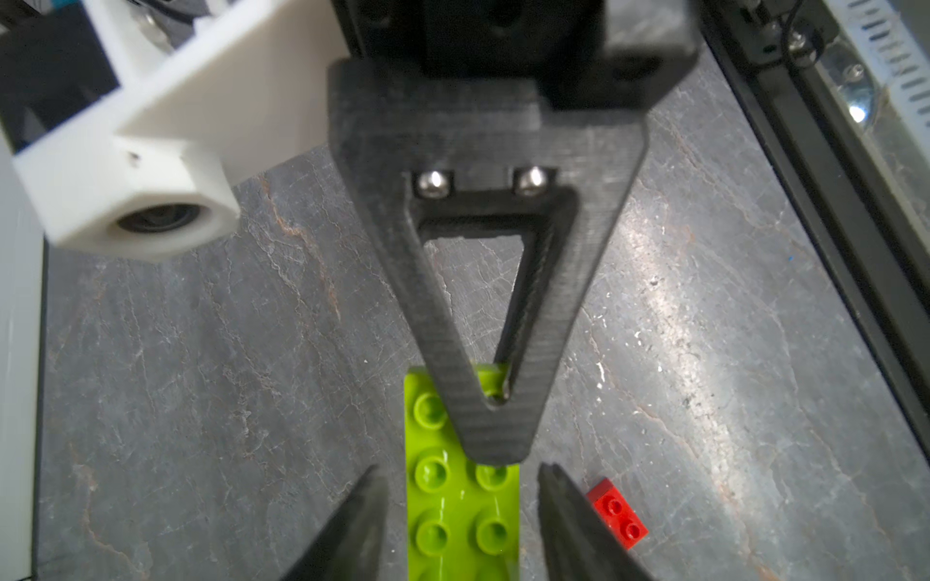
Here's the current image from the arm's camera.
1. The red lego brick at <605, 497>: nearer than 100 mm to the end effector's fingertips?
No
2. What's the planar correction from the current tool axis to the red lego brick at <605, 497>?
96 mm right and 125 mm down
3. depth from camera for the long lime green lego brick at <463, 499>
About 86 mm
